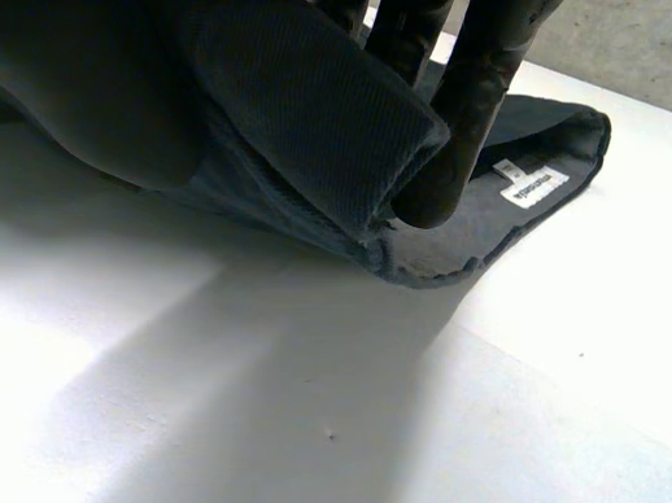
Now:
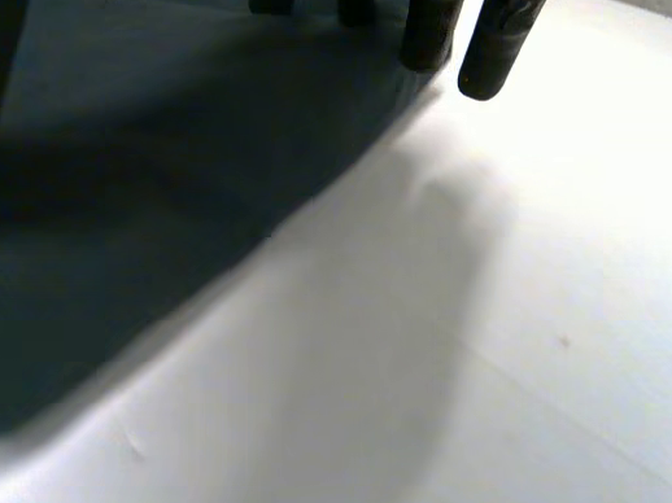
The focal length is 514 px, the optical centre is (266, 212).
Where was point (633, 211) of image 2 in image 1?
[610, 257]
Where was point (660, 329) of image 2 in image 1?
[644, 344]
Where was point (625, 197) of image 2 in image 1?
[603, 246]
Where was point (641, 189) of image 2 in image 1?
[612, 239]
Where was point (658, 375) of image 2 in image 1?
[648, 375]
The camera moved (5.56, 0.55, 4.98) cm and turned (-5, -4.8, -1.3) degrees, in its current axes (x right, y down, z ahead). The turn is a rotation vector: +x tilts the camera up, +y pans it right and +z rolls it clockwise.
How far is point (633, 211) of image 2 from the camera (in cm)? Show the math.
In image 1: (610, 257)
Lens distortion: small
Corrected for the turn = (610, 257) rotated by (5, 4.8, 1.3) degrees = (674, 222)
Parallax in x = 674 − 633 = 41 px
Pixels from centre = 674 − 266 = 408 px
Depth = (focal length × move right − pixels from centre × move ahead) ÷ parallax = (514 × 5.56 − 408 × 4.98) ÷ 41 = (2857.84 − 2031.84) ÷ 41 = 826 ÷ 41 = 20.1 cm
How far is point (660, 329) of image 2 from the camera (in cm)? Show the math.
In image 1: (644, 344)
Lens distortion: small
Corrected for the turn = (644, 344) rotated by (5, 4.8, 1.3) degrees = (703, 314)
Parallax in x = 703 − 660 = 43 px
Pixels from centre = 703 − 266 = 437 px
Depth = (focal length × move right − pixels from centre × move ahead) ÷ parallax = (514 × 5.56 − 437 × 4.98) ÷ 43 = (2857.84 − 2176.26) ÷ 43 = 681.58 ÷ 43 = 15.9 cm
